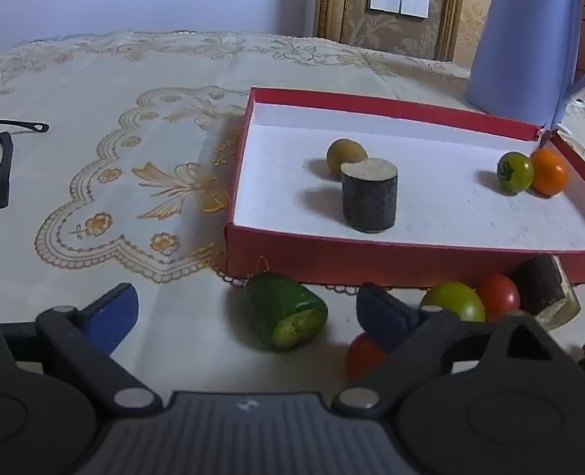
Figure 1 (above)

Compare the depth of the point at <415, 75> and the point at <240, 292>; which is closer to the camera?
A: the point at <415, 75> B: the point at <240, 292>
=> B: the point at <240, 292>
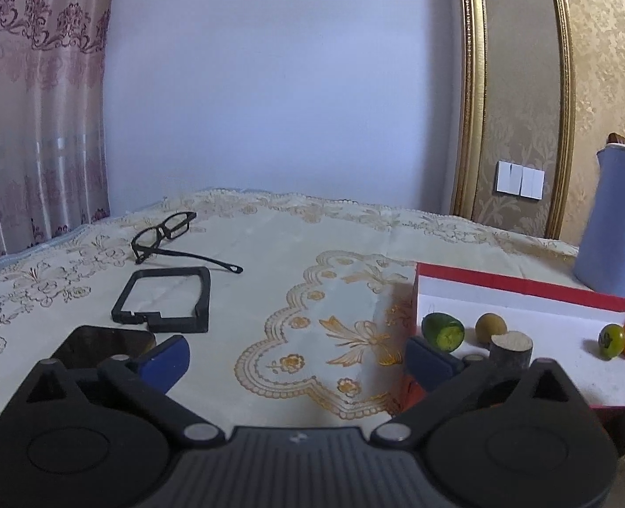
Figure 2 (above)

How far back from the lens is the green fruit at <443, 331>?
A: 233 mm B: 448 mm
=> A: 233 mm
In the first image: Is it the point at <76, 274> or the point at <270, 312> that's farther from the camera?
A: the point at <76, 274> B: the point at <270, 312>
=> A: the point at <76, 274>
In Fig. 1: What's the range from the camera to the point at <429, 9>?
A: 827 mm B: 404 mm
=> A: 827 mm
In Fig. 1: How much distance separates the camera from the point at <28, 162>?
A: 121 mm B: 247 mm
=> B: 247 mm
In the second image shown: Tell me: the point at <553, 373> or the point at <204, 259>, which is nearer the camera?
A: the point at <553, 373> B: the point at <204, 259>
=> A: the point at <553, 373>
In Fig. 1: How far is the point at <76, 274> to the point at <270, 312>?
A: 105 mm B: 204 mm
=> A: 105 mm
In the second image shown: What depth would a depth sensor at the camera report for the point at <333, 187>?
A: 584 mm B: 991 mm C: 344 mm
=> B: 991 mm
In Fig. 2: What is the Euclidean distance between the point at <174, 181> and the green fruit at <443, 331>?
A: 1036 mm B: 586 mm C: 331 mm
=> A: 1036 mm
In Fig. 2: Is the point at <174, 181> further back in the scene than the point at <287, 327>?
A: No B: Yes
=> B: Yes
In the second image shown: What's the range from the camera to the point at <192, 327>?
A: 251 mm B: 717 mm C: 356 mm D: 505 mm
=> A: 251 mm
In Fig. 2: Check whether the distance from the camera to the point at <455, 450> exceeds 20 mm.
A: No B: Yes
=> B: Yes
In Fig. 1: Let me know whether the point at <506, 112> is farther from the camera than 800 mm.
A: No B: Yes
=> A: No
